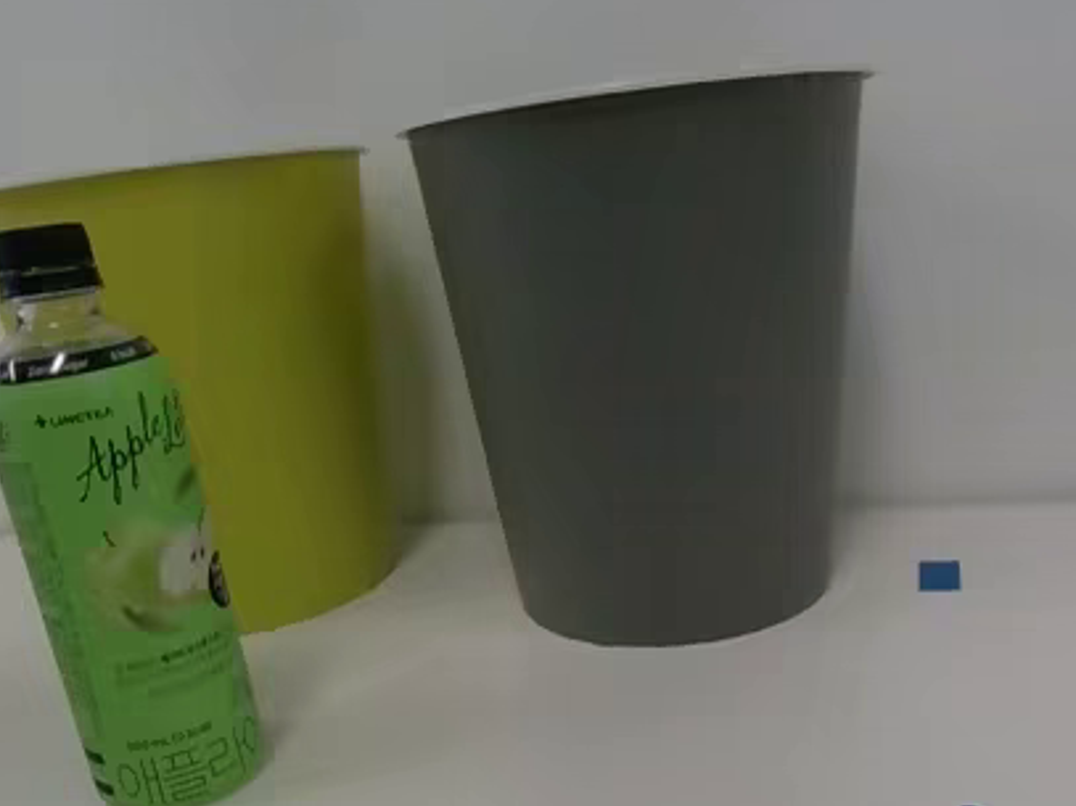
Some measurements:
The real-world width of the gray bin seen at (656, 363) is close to 6.5 inches.
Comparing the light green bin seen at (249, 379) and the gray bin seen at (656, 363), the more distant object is the light green bin.
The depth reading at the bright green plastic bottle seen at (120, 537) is 13.5 inches.
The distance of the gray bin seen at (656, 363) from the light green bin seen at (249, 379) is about 8.1 inches.
